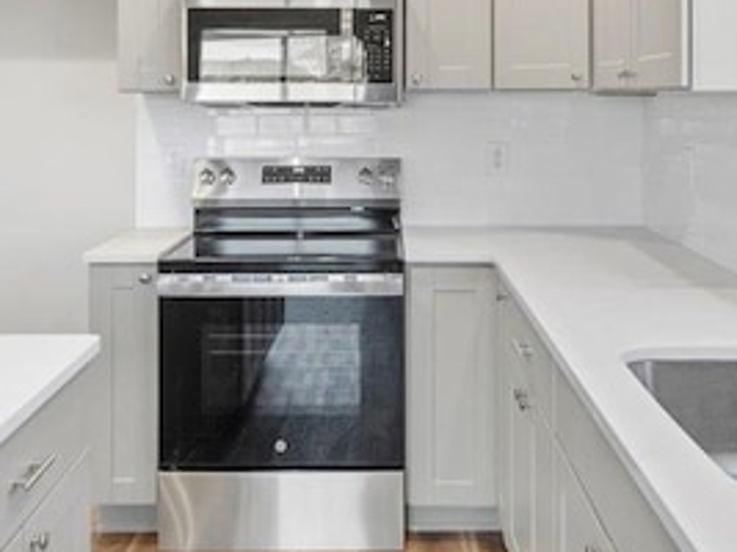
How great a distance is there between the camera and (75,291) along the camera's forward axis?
192 inches

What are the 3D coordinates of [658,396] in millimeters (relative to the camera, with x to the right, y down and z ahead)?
(511, 212, 2254)

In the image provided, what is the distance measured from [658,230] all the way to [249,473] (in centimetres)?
162

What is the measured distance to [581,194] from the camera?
15.3ft

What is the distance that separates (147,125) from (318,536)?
1.64m

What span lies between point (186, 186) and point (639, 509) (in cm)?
323

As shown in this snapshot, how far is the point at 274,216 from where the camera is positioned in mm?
4615

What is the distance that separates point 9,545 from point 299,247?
241 centimetres

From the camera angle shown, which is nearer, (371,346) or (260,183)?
(371,346)

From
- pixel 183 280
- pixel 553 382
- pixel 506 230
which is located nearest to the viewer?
pixel 553 382

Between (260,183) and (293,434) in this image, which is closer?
(293,434)

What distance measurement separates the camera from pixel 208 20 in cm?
419

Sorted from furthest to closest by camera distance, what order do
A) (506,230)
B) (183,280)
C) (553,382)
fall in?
1. (506,230)
2. (183,280)
3. (553,382)

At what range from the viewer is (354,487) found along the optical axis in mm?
3936

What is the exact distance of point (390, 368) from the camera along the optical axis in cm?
392

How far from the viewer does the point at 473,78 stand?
14.2ft

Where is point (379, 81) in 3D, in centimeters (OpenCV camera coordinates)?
(4, -64, 424)

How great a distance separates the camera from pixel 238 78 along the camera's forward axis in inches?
166

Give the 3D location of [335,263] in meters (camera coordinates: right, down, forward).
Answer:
(-0.10, -0.04, 3.88)

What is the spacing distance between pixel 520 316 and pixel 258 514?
113 centimetres

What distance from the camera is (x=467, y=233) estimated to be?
4.53 meters

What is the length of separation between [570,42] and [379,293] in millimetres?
1048
